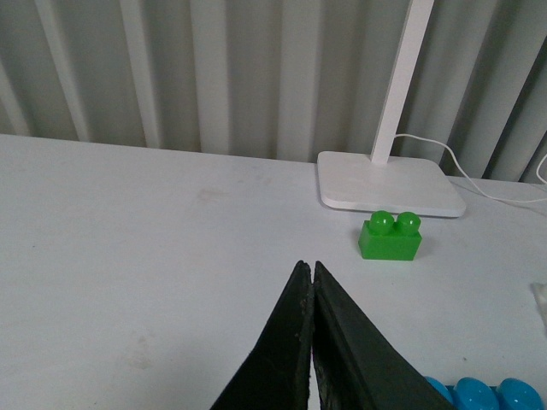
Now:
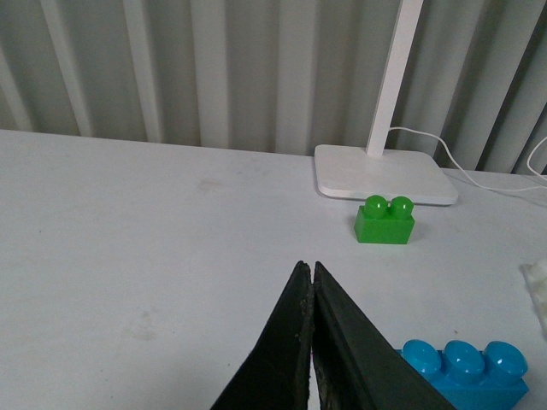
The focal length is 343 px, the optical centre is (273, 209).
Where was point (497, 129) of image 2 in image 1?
[505, 136]
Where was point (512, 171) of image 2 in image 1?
[520, 178]
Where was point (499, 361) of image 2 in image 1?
[514, 402]
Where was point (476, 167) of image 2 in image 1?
[483, 174]
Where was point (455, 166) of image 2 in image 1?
[461, 175]
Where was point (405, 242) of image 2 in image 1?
[411, 258]
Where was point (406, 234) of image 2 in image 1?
[412, 251]
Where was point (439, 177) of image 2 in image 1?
[446, 186]
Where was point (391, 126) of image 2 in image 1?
[397, 133]
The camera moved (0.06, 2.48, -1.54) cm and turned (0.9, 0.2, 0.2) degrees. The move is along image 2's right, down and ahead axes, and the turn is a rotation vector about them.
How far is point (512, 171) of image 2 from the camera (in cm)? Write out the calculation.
In image 1: (520, 178)
Lens distortion: small
Corrected for the turn = (520, 178) rotated by (-0.9, -0.2, -0.2) degrees = (518, 183)
Parallax in y = 183 − 171 = 12 px
Pixels from centre = 183 − 209 = -26 px
Depth = (focal length × move down − pixels from centre × move ahead) ÷ parallax = (343 × 2.48 − (-26) × (-1.54)) ÷ 12 = (850.64 − 40.04) ÷ 12 = 810.6 ÷ 12 = 67.5 cm
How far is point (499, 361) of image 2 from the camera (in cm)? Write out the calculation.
In image 1: (514, 402)
Lens distortion: small
Corrected for the turn = (514, 402) rotated by (-0.9, -0.2, -0.2) degrees = (515, 408)
Parallax in y = 408 − 361 = 47 px
Pixels from centre = 408 − 209 = 199 px
Depth = (focal length × move down − pixels from centre × move ahead) ÷ parallax = (343 × 2.48 − 199 × (-1.54)) ÷ 47 = (850.64 − (-306.46)) ÷ 47 = 1157.1 ÷ 47 = 24.6 cm
